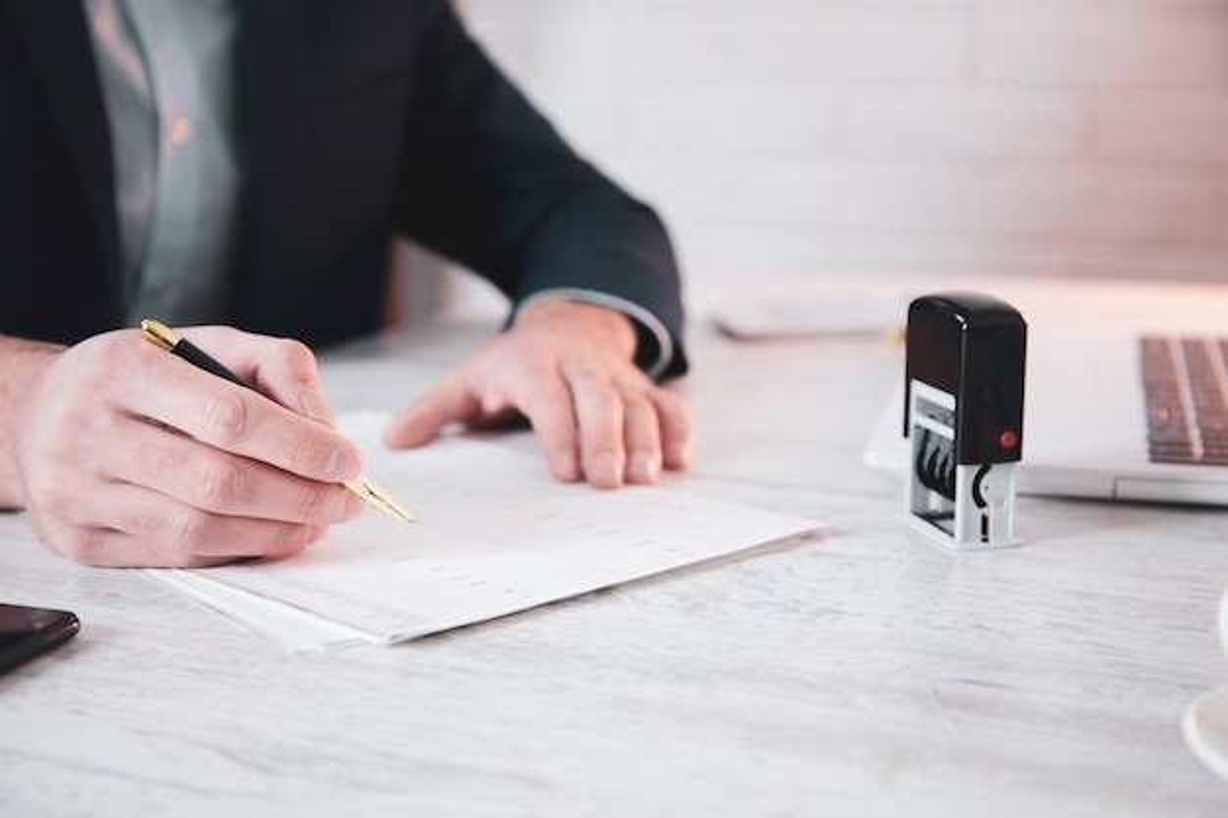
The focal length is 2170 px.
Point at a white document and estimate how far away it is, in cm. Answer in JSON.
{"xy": [473, 550], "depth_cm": 80.8}
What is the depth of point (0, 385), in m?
0.845
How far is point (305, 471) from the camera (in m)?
0.773
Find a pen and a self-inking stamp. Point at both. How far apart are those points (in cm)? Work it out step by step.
Pen: at (218, 369), depth: about 78.6 cm
Self-inking stamp: at (964, 416), depth: about 79.8 cm
Gap across the image: about 27.3 cm
Depth gap = 79.8 - 78.6 = 1.2 cm
Straight-line distance = sqrt(gap across the image^2 + depth gap^2) = sqrt(27.3^2 + 1.2^2) = 27.3 cm
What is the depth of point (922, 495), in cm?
86.3
